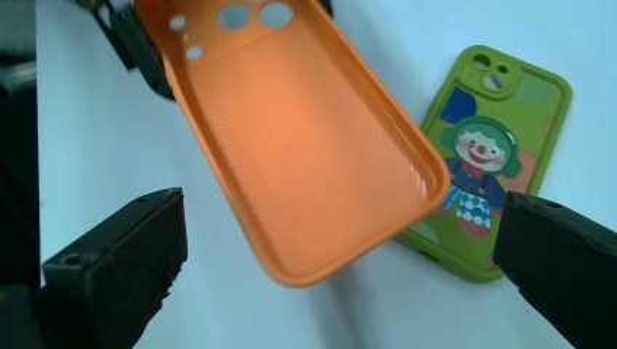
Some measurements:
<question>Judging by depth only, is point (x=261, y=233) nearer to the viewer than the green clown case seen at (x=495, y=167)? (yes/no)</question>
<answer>Yes</answer>
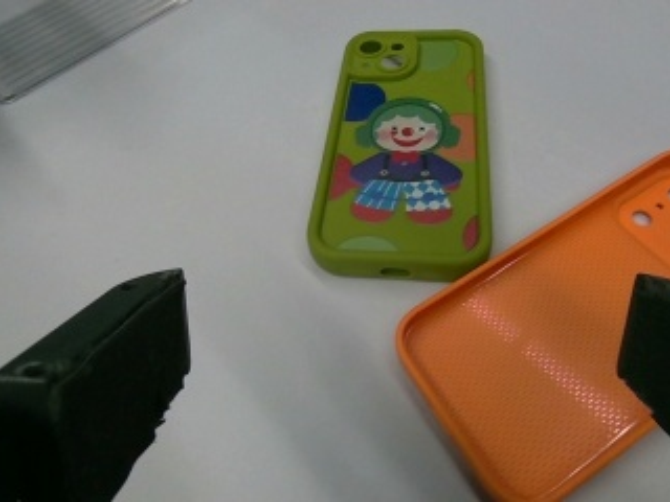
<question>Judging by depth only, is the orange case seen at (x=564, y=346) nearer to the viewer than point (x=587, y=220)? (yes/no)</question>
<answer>Yes</answer>
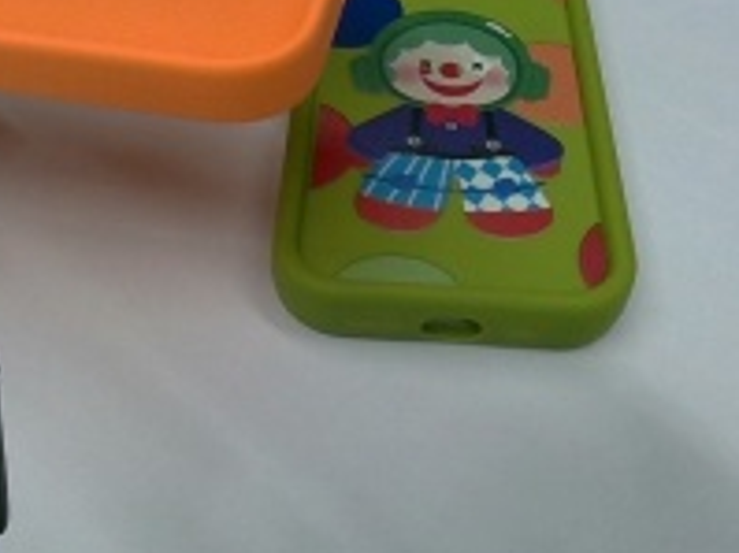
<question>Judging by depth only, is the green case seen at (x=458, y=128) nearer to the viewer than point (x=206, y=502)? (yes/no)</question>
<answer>No</answer>
